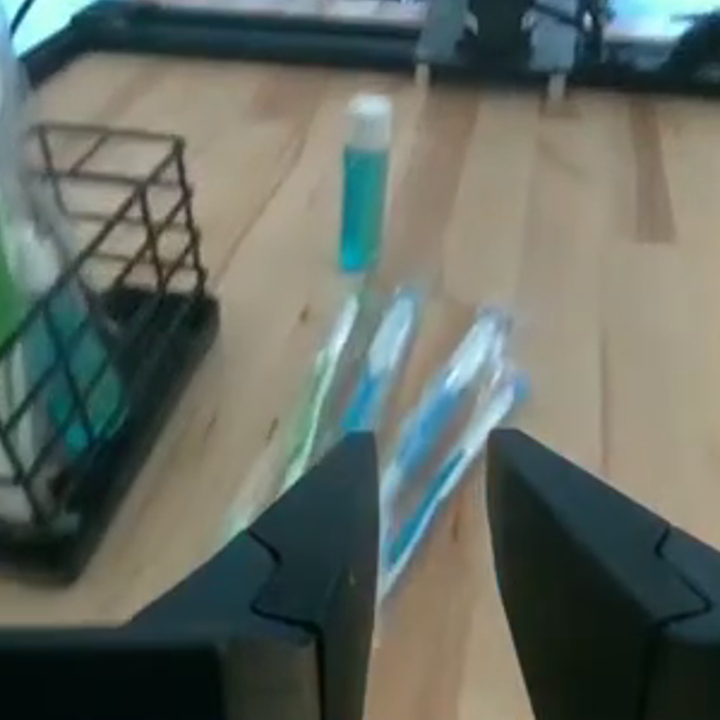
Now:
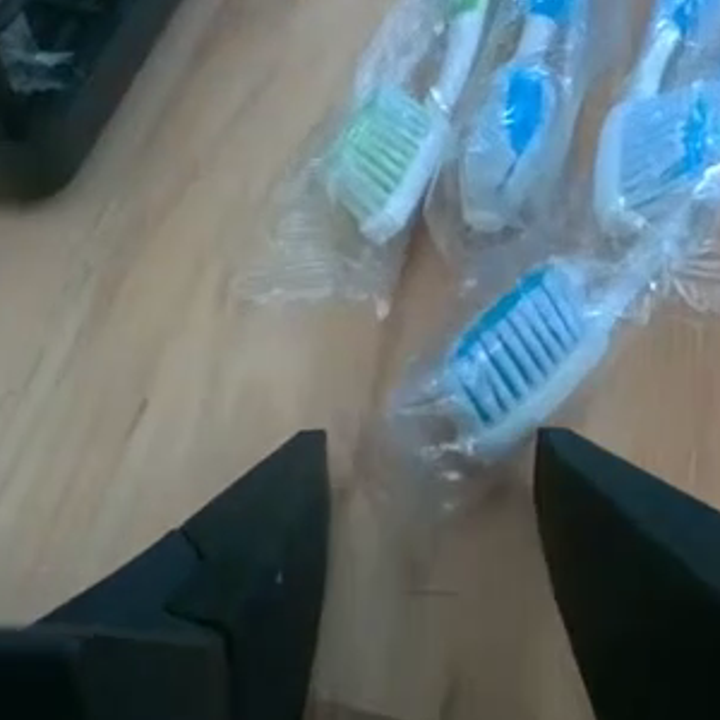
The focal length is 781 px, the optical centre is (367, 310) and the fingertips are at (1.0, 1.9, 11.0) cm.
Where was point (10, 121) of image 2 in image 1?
[51, 551]
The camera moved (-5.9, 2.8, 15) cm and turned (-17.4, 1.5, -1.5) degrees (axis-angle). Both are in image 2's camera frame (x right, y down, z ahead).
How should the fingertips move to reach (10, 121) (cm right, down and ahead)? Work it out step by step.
Match in image 1: (51, 551)
Lens distortion: small
Corrected for the turn = (51, 551) rotated by (17.4, -1.5, 1.5) degrees = (38, 300)
Shift in y = 300 − 121 = 179 px
Pixels from centre = 300 − 310 = -10 px
Depth = (focal length × move down − pixels from centre × move ahead) ÷ shift = (781 × 2.8 − (-10) × 15) ÷ 179 = (2186.8 − (-150)) ÷ 179 = 2336.8 ÷ 179 = 13.1 cm
Right of the camera = (x − centre x) × depth ÷ focal length = (10 − 367) × 13.1 ÷ 781 = -6.0 cm
Down from the camera = (y − centre y) × depth ÷ focal length = (121 − 310) × 13.1 ÷ 781 = -3.2 cm
Offset = (right, down, depth) − fingertips = (-6.0, -3.2, 13.1) − (1.0, 1.9, 11.0) = (-7.0, -5.1, 2.1) cm
Would the fingertips close on that exact spot? no
